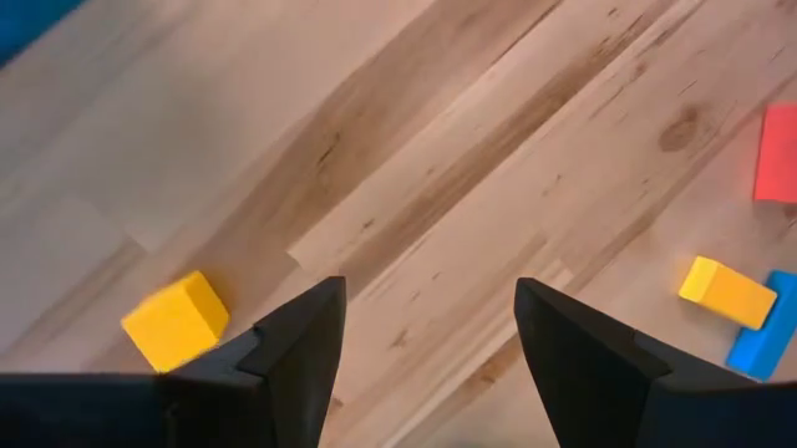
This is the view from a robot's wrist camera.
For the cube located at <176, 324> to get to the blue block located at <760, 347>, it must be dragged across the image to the right.
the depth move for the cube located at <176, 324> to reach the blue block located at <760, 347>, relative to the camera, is farther
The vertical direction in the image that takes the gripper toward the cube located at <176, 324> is down.
